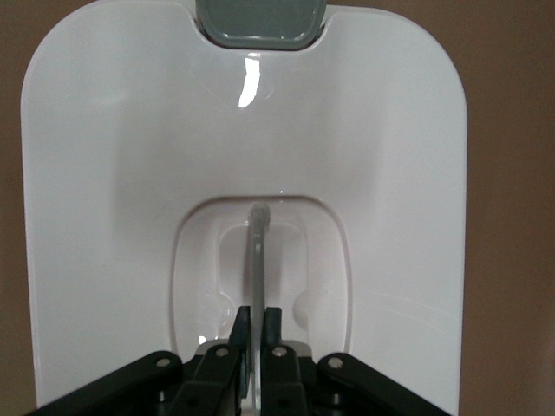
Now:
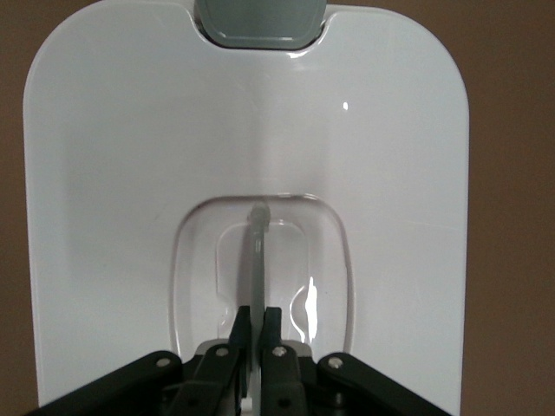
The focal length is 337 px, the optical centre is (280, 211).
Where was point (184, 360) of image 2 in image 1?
moved
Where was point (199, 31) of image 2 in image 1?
moved
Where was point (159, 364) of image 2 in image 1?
on the gripper
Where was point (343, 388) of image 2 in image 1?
on the gripper
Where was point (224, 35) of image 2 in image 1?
moved
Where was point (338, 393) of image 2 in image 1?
on the gripper
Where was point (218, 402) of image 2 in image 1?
on the gripper
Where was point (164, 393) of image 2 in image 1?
on the gripper
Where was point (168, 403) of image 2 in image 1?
on the gripper
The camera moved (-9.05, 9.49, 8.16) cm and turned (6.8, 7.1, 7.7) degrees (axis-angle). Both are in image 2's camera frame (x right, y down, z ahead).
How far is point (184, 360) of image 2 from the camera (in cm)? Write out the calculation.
In image 1: it moved, so can't triangulate
Depth ~ 18.4 cm
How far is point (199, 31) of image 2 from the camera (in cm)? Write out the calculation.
In image 1: it moved, so can't triangulate
Depth ~ 16.9 cm
